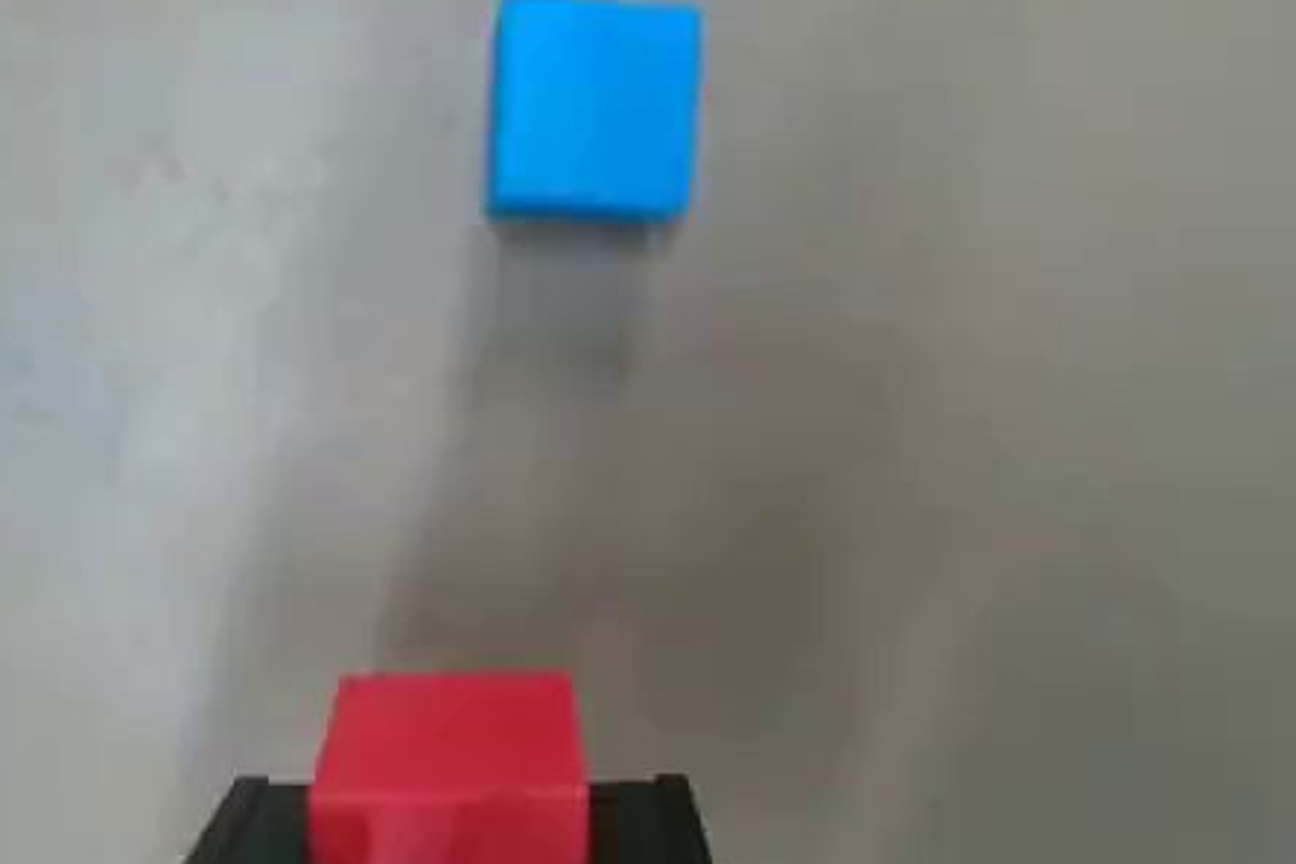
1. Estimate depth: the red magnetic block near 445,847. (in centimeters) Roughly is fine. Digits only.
13
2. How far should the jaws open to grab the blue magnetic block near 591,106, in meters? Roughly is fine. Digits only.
0.04
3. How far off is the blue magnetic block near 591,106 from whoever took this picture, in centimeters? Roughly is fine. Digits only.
19
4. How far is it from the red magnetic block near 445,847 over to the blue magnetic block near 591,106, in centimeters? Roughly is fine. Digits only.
13
